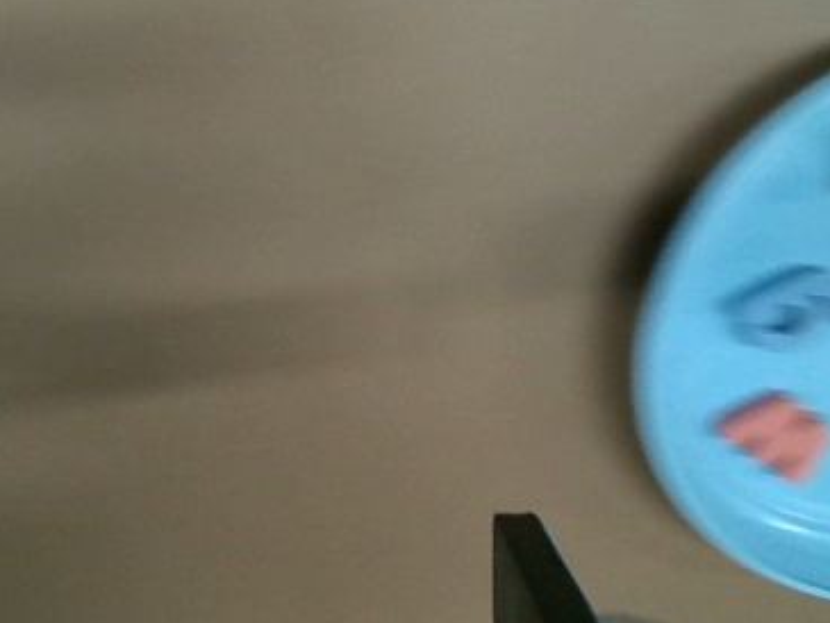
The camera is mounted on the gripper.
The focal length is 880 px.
1. With the gripper at the image centre, which of its sides is more likely to bump the red letter, right or left?
right
2. If the red letter were dragged vertically to the bottom of the photo, would the bottom-right quarter contain it?
yes
